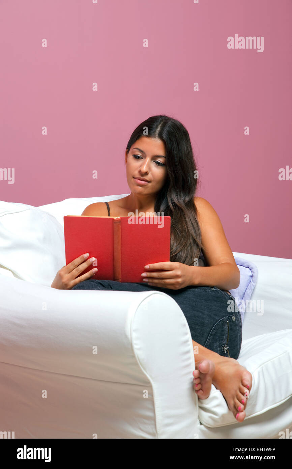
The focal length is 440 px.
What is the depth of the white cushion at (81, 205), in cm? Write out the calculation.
Endpoints: (51, 215), (127, 194)
True span ≈ 32.4 cm
Span in the image = sqrt((127 - 51)^2 + (215 - 194)^2) = 79 px
Distance = focal length * true span / span in the image = 440 * 32.4 / 79 = 180.5 cm
